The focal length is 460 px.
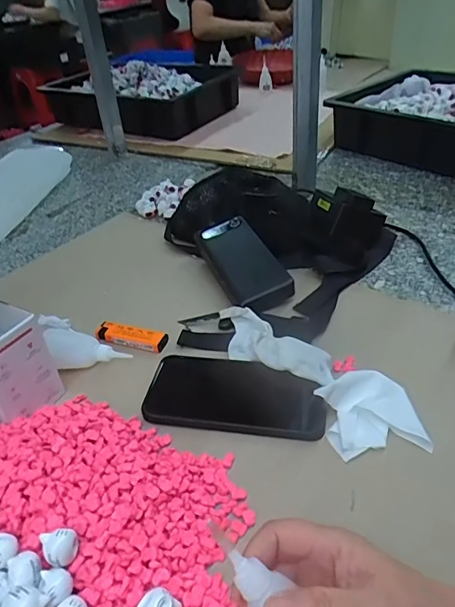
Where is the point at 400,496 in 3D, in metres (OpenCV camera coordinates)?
(0.159, 0.177, 0.420)

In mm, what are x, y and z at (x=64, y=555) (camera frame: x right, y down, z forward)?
(-105, 162, 295)

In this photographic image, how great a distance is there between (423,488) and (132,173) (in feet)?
2.532

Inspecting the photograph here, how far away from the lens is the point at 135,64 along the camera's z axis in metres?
1.173

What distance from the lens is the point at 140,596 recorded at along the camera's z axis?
0.960 feet

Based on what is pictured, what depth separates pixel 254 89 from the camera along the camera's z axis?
1.322 meters

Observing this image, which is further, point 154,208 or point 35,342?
point 154,208

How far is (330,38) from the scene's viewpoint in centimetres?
155.2

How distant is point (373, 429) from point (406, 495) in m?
0.092

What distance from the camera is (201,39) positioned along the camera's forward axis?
2160mm

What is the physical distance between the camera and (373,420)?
385mm

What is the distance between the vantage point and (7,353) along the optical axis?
0.384 m

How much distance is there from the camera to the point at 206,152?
0.954 m

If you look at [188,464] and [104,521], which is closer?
[104,521]

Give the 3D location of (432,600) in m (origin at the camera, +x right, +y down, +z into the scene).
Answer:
(0.102, 0.148, 0.229)

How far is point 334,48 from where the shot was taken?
5.159 ft

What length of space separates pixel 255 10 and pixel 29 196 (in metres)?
1.708

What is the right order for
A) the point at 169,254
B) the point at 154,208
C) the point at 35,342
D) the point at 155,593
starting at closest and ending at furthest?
the point at 155,593 → the point at 35,342 → the point at 169,254 → the point at 154,208

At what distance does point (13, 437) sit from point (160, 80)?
1.016m

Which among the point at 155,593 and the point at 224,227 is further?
the point at 224,227

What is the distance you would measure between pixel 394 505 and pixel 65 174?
2.758ft

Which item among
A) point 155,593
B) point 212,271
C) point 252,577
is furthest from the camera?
point 212,271

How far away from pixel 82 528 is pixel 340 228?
43.9 centimetres
